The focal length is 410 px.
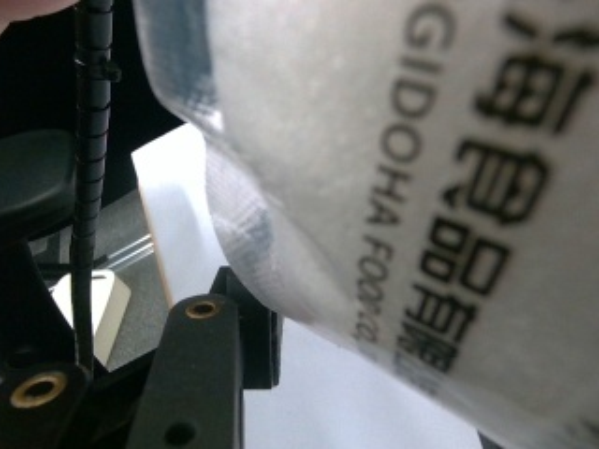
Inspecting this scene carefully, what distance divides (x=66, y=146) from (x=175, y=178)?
0.10 m

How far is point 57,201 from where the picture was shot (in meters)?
0.22

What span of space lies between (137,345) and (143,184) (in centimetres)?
85.2

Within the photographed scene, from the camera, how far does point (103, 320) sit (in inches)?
41.35

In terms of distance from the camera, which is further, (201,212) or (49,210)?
(201,212)

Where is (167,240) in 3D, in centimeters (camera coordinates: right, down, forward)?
(-9.7, 1.2, 30.0)

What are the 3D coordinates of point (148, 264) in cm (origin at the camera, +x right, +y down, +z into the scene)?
(-45.8, 12.3, 124.3)

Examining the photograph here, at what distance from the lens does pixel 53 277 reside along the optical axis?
121.6 centimetres

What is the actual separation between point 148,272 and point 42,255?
0.43 metres

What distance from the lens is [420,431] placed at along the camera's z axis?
0.586 ft

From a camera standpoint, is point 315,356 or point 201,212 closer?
point 315,356

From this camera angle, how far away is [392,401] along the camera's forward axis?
0.622 ft

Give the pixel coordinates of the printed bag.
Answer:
(472, 188)

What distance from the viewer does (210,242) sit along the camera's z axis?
28.8 cm

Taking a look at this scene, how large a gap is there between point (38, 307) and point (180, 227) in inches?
4.26

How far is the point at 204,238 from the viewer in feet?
0.95

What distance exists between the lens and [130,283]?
1212 mm
